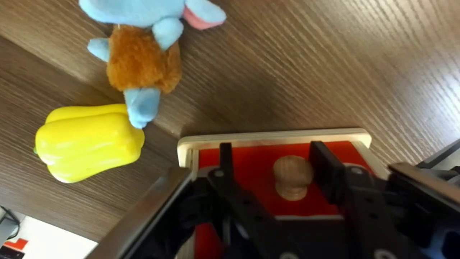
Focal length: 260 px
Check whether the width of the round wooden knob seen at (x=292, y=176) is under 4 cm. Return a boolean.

true

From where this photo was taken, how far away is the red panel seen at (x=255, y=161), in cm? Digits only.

18.4

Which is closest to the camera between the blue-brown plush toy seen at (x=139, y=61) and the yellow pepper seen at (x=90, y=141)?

blue-brown plush toy

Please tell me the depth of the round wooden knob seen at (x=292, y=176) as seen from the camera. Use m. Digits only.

0.155

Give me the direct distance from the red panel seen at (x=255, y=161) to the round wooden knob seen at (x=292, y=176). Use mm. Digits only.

35

